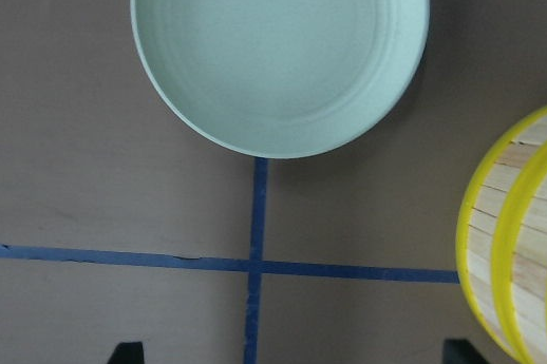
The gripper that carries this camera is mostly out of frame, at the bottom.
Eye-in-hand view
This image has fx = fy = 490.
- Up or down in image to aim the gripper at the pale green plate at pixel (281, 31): up
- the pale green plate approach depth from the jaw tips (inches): 8
